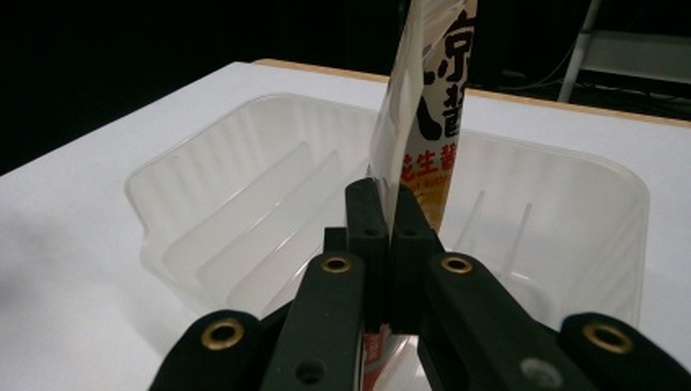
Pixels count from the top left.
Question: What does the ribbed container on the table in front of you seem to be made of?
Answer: Translucent plastic

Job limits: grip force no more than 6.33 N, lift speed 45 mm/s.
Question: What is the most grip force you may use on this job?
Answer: 6.33 N

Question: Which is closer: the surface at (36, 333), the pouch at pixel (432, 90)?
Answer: The pouch at pixel (432, 90).

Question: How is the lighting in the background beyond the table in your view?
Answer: Very dark

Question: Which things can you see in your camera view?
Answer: Gripper fingers, a printed packet, a clear ribbed tray, a white table

